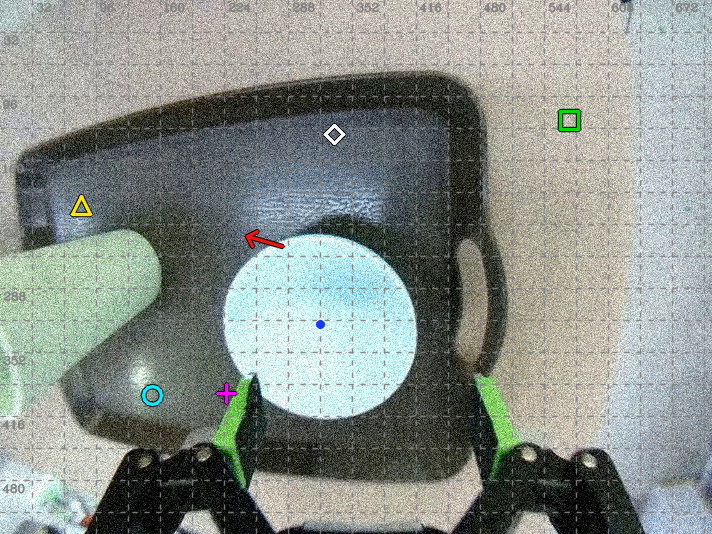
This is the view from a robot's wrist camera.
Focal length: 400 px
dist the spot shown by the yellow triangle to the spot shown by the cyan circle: 18.2 cm.
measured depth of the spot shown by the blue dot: 22.7 cm.
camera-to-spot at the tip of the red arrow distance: 27.4 cm.
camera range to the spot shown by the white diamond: 24.7 cm.
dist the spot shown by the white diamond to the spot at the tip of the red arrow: 9.2 cm.
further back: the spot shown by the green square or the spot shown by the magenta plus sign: The spot shown by the magenta plus sign.
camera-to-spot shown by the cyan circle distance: 32.8 cm.
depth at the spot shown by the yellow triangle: 28.4 cm.
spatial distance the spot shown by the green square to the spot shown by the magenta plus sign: 32.9 cm.
